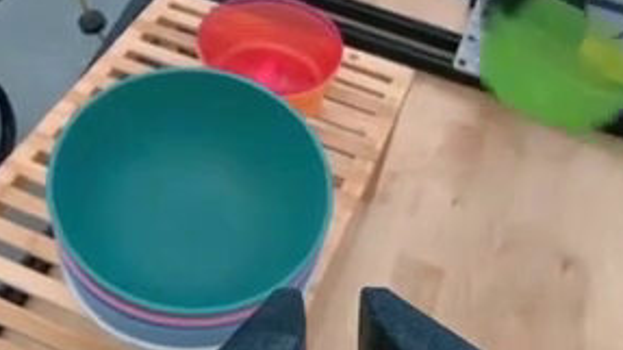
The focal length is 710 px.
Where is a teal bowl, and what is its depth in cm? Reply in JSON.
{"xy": [192, 190], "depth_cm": 42.6}
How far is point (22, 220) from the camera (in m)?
0.51
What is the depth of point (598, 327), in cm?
68.1
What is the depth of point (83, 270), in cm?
33.9
